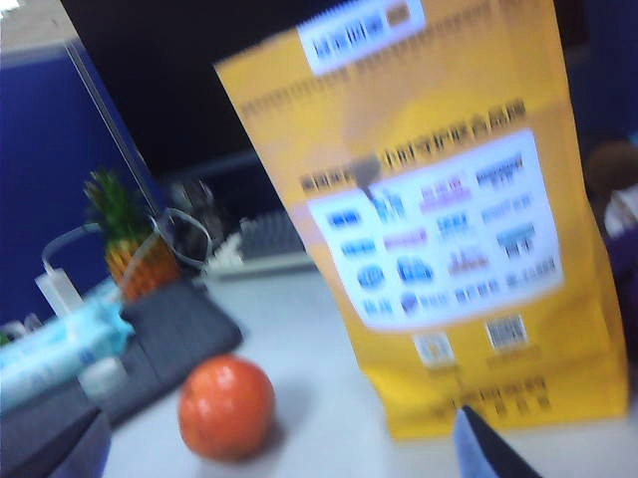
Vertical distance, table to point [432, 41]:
10.0 inches
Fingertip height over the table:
7.9 inches
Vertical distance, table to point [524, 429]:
0.0 inches
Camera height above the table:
10.3 inches
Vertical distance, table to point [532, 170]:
7.2 inches
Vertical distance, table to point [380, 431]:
0.0 inches
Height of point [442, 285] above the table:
5.3 inches
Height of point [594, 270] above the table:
4.4 inches
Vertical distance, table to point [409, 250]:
6.3 inches
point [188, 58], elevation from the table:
12.8 inches
